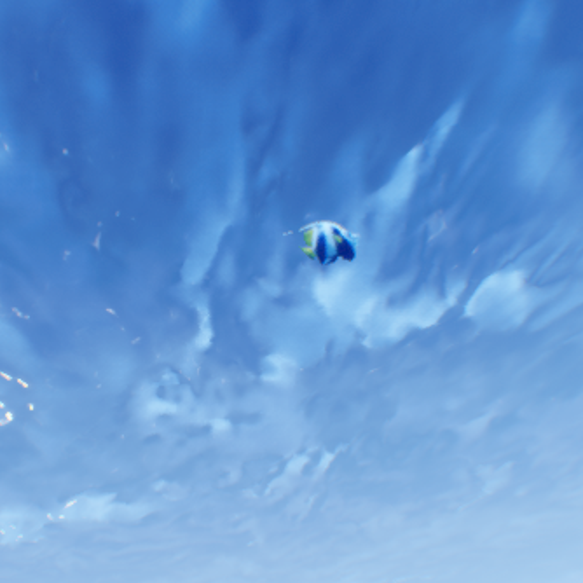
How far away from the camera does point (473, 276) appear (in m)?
13.8

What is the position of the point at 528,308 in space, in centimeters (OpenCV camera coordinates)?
(582, 48, 1531)

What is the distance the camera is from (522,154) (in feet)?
37.5

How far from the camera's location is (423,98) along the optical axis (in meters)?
9.94

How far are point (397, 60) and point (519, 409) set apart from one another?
45.9 feet

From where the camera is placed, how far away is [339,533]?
998 inches

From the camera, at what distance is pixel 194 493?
19193 millimetres

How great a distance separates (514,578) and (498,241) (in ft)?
111

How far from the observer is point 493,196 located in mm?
12044

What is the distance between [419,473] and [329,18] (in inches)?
706

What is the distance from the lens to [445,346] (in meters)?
15.8

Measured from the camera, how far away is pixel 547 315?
15.8m

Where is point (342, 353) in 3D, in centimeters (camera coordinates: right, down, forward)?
(124, 165, 1491)

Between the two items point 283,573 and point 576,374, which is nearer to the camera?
point 576,374

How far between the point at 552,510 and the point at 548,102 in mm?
24145

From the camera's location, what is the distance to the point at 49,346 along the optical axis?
39.3 feet

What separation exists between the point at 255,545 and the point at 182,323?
15.9m

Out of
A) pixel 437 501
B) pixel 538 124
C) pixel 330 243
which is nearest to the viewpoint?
pixel 330 243

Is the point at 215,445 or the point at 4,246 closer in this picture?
the point at 4,246

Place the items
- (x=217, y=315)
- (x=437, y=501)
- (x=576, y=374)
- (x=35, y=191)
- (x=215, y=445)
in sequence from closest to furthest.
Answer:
(x=35, y=191), (x=217, y=315), (x=215, y=445), (x=576, y=374), (x=437, y=501)

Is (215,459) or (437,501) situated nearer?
(215,459)

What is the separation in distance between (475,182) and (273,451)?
10.6 metres

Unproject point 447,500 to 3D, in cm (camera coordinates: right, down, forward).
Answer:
(645, 897, 2484)
